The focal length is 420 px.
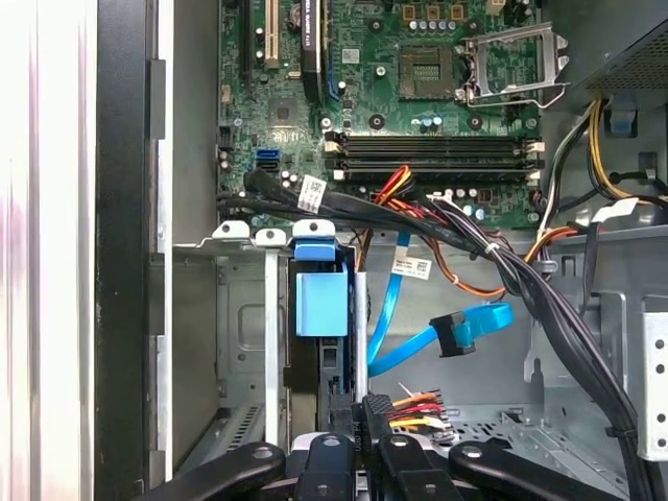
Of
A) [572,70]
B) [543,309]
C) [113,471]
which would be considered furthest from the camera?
[572,70]

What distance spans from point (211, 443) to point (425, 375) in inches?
6.57

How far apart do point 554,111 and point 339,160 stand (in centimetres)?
17.7

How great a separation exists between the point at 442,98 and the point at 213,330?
0.804 feet

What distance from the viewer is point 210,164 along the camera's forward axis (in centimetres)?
29.2

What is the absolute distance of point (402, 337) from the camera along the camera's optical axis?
32.7 centimetres

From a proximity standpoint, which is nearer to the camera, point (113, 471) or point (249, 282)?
point (113, 471)

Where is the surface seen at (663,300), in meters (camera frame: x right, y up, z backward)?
(0.161, -0.022, -0.199)

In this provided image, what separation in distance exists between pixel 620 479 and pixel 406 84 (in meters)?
0.289

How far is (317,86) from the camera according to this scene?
0.866 feet

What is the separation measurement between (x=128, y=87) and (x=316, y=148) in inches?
6.76

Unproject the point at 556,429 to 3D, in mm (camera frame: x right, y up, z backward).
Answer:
(163, -126, -296)

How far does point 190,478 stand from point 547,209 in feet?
0.969

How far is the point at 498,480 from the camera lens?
10.2cm

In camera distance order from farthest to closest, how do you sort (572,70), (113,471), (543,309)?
(572,70) > (543,309) > (113,471)

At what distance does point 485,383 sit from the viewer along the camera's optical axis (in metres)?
0.326

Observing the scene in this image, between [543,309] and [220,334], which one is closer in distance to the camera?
[543,309]

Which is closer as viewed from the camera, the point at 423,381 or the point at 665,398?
the point at 665,398

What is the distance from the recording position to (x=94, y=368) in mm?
153

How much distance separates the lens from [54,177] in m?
0.329

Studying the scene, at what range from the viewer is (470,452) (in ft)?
0.360

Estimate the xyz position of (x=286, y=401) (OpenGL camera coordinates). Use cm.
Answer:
(-1.9, -6.2, -17.5)

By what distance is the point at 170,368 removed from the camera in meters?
0.160
